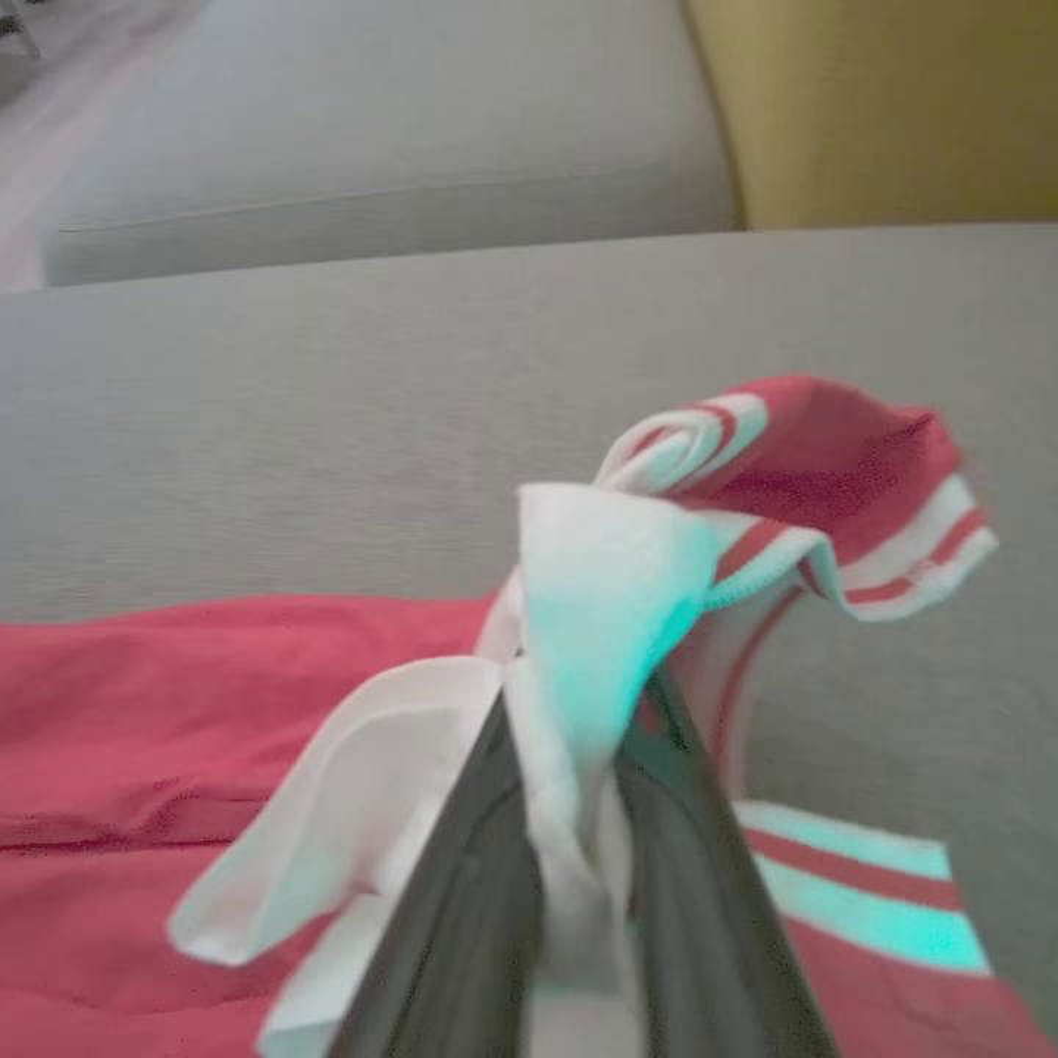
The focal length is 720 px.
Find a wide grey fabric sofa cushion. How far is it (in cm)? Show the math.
Location: (350, 127)
Edge pixels: (98, 145), (707, 95)
Size in the image = sqrt((707 - 98)^2 + (145 - 95)^2) = 611 px
Physical size ≈ 50.2 cm
Distance from the camera = focal length * physical size / size in the image = 720 * 50.2 / 611 = 59.2 cm
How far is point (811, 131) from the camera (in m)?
0.47
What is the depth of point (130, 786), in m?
0.20
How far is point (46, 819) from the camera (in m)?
0.19
